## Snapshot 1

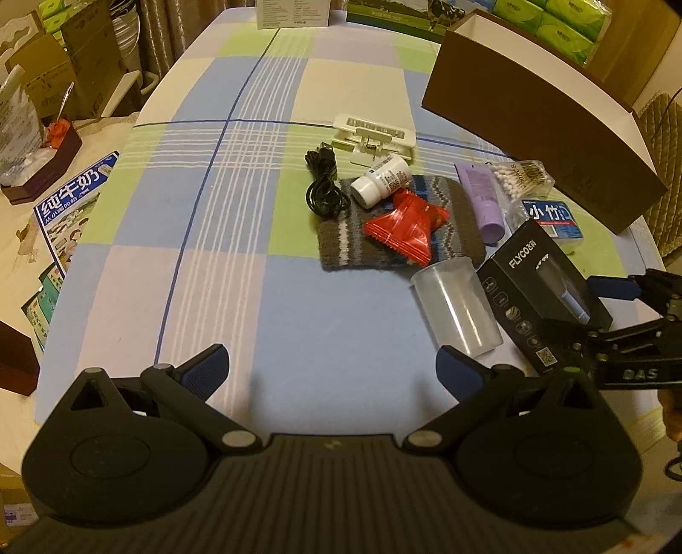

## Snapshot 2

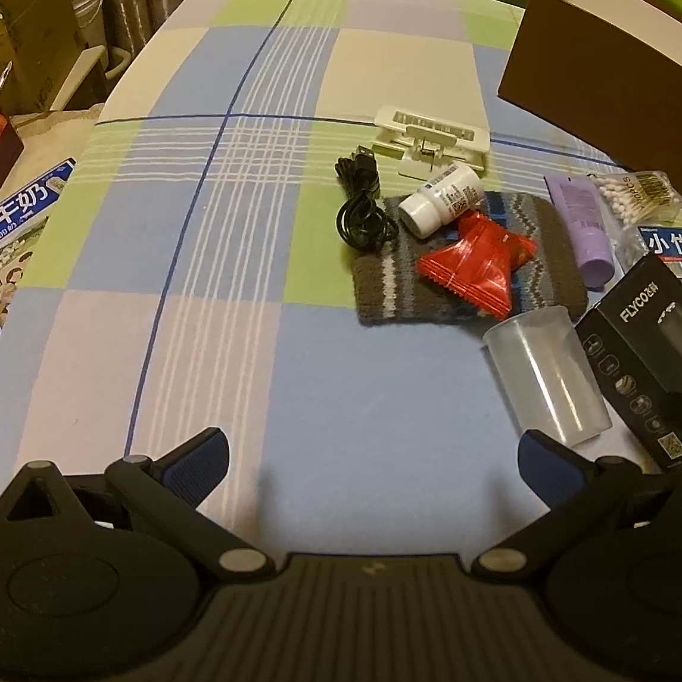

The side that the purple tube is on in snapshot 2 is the right.
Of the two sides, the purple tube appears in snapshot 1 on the right.
